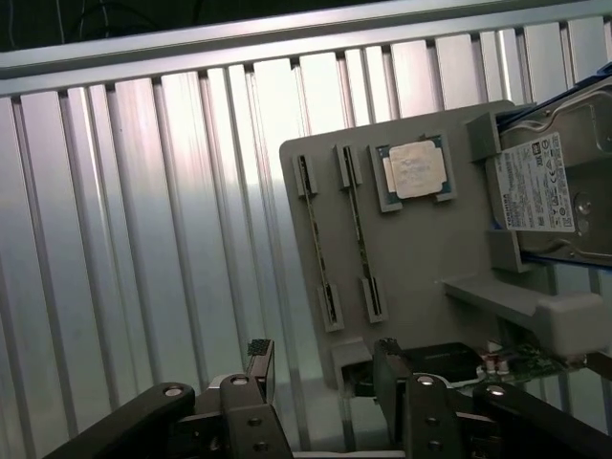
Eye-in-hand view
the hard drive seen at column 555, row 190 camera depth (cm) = 23.6
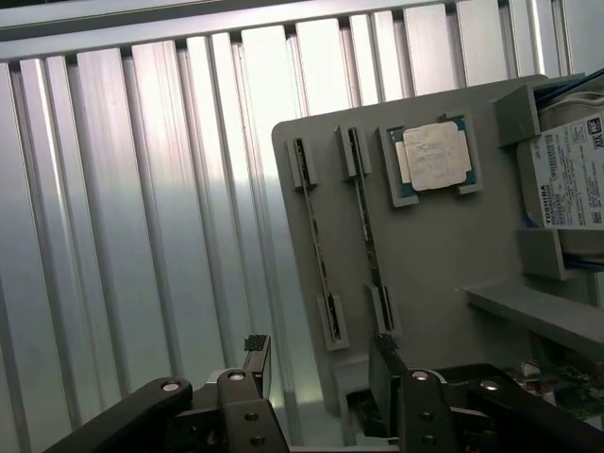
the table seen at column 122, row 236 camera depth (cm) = 26.8
